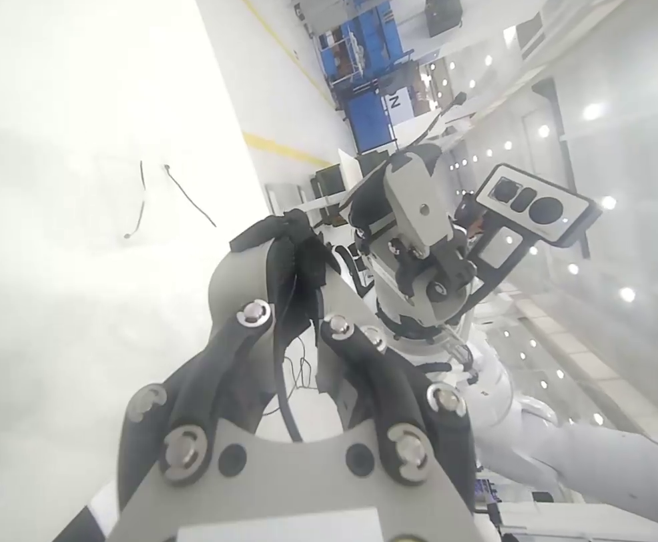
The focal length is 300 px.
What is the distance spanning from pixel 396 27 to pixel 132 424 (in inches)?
239.80

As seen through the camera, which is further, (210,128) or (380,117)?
(380,117)

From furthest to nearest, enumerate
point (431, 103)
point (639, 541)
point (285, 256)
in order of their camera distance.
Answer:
point (431, 103) → point (639, 541) → point (285, 256)

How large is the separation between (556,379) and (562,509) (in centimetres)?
180.2

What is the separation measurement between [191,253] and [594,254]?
622.5cm

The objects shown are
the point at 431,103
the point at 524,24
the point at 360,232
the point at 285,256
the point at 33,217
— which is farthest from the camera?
the point at 431,103

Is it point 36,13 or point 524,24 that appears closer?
point 36,13

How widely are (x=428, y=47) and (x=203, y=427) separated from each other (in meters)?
6.083

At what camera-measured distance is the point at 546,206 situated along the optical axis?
8.04 inches

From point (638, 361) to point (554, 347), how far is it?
964mm

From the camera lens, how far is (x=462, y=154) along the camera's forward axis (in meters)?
6.084

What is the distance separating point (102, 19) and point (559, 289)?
7.082 m

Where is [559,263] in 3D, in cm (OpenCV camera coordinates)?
(402.6, -17.9, 567.8)

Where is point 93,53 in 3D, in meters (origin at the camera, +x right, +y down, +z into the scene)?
(-0.241, -0.222, 0.265)

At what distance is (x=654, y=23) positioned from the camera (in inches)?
136.73

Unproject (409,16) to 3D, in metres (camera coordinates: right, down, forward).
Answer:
(1.217, -3.976, 4.443)

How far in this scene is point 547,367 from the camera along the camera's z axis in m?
5.446

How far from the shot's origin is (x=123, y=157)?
28.0cm

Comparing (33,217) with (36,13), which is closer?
(33,217)

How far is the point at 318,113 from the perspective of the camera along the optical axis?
418.4cm

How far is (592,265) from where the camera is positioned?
16.527 feet

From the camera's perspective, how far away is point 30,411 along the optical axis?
183 millimetres

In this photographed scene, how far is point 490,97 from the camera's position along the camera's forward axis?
5588 millimetres
